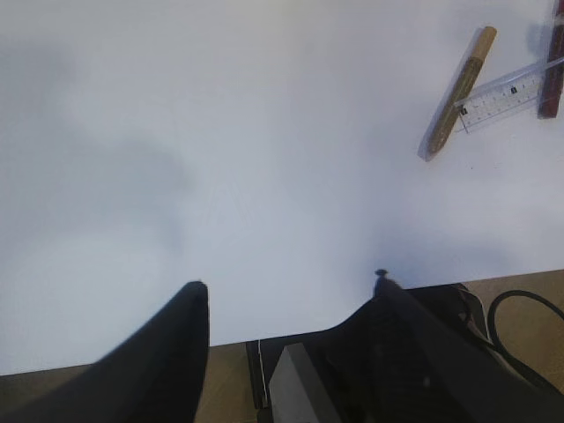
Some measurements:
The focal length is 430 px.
fingertips to the ruler at (514, 92) under 880mm? yes
